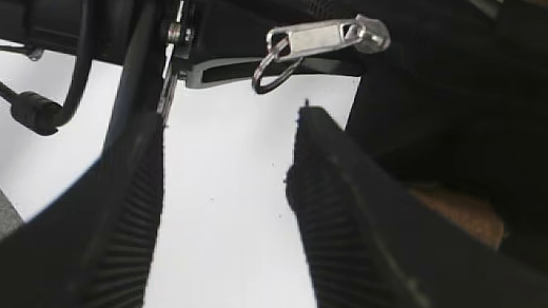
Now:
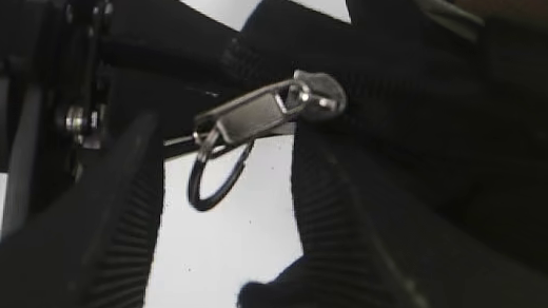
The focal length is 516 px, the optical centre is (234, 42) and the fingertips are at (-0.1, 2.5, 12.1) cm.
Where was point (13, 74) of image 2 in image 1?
out of view
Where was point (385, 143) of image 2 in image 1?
[412, 75]
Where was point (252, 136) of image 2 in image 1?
[313, 56]
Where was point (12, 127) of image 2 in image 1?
[131, 29]
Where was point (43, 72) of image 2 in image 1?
out of view
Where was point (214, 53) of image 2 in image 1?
out of view
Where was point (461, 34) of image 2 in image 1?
[484, 9]
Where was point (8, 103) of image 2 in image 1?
[133, 11]
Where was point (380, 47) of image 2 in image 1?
[420, 5]
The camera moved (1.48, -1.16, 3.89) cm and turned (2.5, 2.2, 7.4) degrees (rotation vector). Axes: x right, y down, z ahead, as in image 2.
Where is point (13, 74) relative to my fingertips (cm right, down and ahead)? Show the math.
Same point in image 1: out of view, so can't triangulate
Estimated depth ≈ 12.3 cm
Right of the camera = (x - centre x) × depth / focal length = (13 - 234) × 12.3 / 516 = -5.3 cm
Down from the camera = (y - centre y) × depth / focal length = (74 - 42) × 12.3 / 516 = 0.8 cm
Offset = (right, down, depth) - fingertips = (-5.3, 0.8, 12.3) - (-0.1, 2.5, 12.1) = (-5.2, -1.7, 0.2) cm
Is that point where the fingertips would close? no
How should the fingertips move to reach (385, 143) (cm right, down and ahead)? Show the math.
Same point in image 1: (412, 75)
Lens distortion: small
Without the rotation = (412, 75) rotated by (-2.5, -2.2, -7.4) degrees = (395, 75)
Shift in y = 75 - 143 = -68 px
Pixels from centre = 75 - 42 = 33 px
Depth = (focal length × move down - pixels from centre × move ahead) / shift = (516 × (-1.16) - 33 × 3.89) / (-68) = (-598.56 - 128.37) / (-68) = -726.93 / (-68) = 10.7 cm
Right of the camera = (x - centre x) × depth / focal length = (385 - 234) × 10.7 / 516 = 3.1 cm
Down from the camera = (y - centre y) × depth / focal length = (143 - 42) × 10.7 / 516 = 2.1 cm
Offset = (right, down, depth) - fingertips = (3.1, 2.1, 10.7) - (-0.1, 2.5, 12.1) = (3.2, -0.4, -1.4) cm
Is that point where the fingertips would close? maybe
